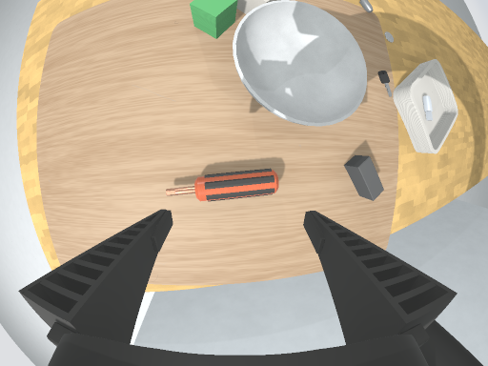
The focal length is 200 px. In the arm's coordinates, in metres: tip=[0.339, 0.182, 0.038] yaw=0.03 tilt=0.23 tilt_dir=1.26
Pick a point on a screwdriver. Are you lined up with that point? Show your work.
Screwdriver: pixel (231, 185)
Where the gripper would land: (230, 187)
Error right in the image ≈ 0.000 m
Error up in the image ≈ 0.002 m
Image right, in the arm's axes = (cos(yaw), sin(yaw)) = (cos(0.03), sin(0.03)) = (1.000, 0.030)
Image up, in the arm's axes = (-sin(yaw), cos(yaw)) = (-0.030, 1.000)
Move = error right * image right + error up * image up = 0.000 * (1.000, 0.030) + 0.002 * (-0.030, 1.000) = (0.000, 0.002) m
New position = tip + move = (0.339, 0.182) + (0.000, 0.002) = (0.339, 0.184) m
Length of the move = sqrt(0.000^2 + 0.002^2) = 0.002 m
Lined up (within 0.02 m)? 0.002 < 0.02, so yes
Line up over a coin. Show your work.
Coin: pixel (389, 37)
Where the gripper would land: (230, 187)
Error right in the image ≈ 0.243 m
Error up in the image ≈ 0.233 m
Image right, in the arm's axes = (cos(yaw), sin(yaw)) = (cos(0.03), sin(0.03)) = (1.000, 0.030)
Image up, in the arm's axes = (-sin(yaw), cos(yaw)) = (-0.030, 1.000)
Move = error right * image right + error up * image up = 0.243 * (1.000, 0.030) + 0.233 * (-0.030, 1.000) = (0.236, 0.240) m
New position = tip + move = (0.339, 0.182) + (0.236, 0.240) = (0.575, 0.422) m
Length of the move = sqrt(0.236^2 + 0.240^2) = 0.337 m
Already lined up (within 0.02 m)? 0.337 >= 0.02, so no
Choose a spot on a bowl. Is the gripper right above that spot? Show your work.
Bowl: pixel (299, 63)
Where the gripper would land: (230, 187)
Error right in the image ≈ 0.075 m
Error up in the image ≈ 0.136 m
Image right, in the arm's axes = (cos(yaw), sin(yaw)) = (cos(0.03), sin(0.03)) = (1.000, 0.030)
Image up, in the arm's axes = (-sin(yaw), cos(yaw)) = (-0.030, 1.000)
Move = error right * image right + error up * image up = 0.075 * (1.000, 0.030) + 0.136 * (-0.030, 1.000) = (0.071, 0.138) m
New position = tip + move = (0.339, 0.182) + (0.071, 0.138) = (0.410, 0.320) m
Length of the move = sqrt(0.071^2 + 0.138^2) = 0.155 m
Lined up (within 0.02 m)? 0.155 >= 0.02, so no
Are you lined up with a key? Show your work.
Key: pixel (385, 80)
Where the gripper would land: (230, 187)
Error right in the image ≈ 0.211 m
Error up in the image ≈ 0.145 m
Image right, in the arm's axes = (cos(yaw), sin(yaw)) = (cos(0.03), sin(0.03)) = (1.000, 0.030)
Image up, in the arm's axes = (-sin(yaw), cos(yaw)) = (-0.030, 1.000)
Move = error right * image right + error up * image up = 0.211 * (1.000, 0.030) + 0.145 * (-0.030, 1.000) = (0.207, 0.151) m
New position = tip + move = (0.339, 0.182) + (0.207, 0.151) = (0.546, 0.333) m
Length of the move = sqrt(0.207^2 + 0.151^2) = 0.256 m
Lined up (within 0.02 m)? 0.256 >= 0.02, so no
